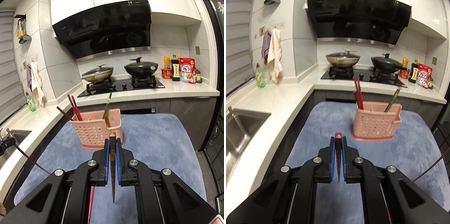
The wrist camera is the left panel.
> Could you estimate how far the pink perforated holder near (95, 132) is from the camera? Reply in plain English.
Looks like 39.0 centimeters.
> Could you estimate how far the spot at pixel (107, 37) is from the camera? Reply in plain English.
Looks like 90.7 centimeters.
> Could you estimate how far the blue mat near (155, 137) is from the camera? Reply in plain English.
Looks like 42.7 centimeters.
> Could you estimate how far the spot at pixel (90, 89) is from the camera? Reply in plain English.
Looks like 103.2 centimeters.
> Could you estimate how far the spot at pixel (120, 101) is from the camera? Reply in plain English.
Looks like 77.4 centimeters.
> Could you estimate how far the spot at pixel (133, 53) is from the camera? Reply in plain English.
Looks like 109.5 centimeters.
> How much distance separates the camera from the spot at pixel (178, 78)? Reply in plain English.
I'd say 87.1 centimeters.
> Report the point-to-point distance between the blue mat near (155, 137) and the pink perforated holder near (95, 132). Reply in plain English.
Straight line: 25.6 centimeters.
